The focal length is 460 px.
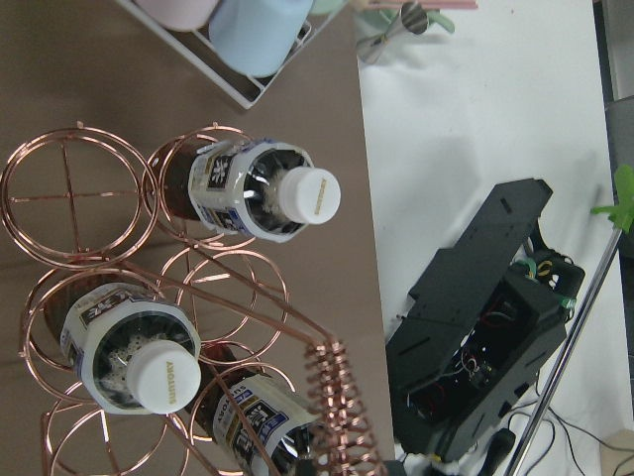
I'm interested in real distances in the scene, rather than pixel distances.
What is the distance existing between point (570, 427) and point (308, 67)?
872 millimetres

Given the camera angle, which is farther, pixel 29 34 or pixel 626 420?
pixel 626 420

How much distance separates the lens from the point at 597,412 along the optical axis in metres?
0.970

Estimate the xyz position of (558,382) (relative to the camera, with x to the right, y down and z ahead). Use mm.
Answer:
(448, 263, 856)

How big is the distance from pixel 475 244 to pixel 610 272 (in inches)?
20.11

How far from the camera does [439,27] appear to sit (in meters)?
0.794

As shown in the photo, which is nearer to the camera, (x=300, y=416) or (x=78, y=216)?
(x=300, y=416)

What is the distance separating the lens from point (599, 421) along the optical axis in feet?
3.189

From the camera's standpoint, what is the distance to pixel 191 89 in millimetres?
496

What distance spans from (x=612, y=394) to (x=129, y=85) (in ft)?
3.611

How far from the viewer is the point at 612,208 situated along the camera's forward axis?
0.892 metres

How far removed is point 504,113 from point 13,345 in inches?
32.72

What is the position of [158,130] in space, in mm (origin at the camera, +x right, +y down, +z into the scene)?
(-165, -115, 479)

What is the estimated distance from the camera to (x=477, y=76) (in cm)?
82.9

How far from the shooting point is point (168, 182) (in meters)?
0.363

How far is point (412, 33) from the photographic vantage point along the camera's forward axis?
0.632 meters

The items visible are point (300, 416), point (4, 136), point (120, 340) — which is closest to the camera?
point (120, 340)

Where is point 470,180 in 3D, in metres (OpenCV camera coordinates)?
(0.267, -0.105, 0.808)

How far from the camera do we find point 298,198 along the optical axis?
0.833 ft

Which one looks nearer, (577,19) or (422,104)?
(422,104)

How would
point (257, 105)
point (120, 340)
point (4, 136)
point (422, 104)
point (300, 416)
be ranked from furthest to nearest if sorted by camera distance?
point (422, 104), point (257, 105), point (4, 136), point (300, 416), point (120, 340)

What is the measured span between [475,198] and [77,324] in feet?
2.258

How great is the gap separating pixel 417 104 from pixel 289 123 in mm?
306
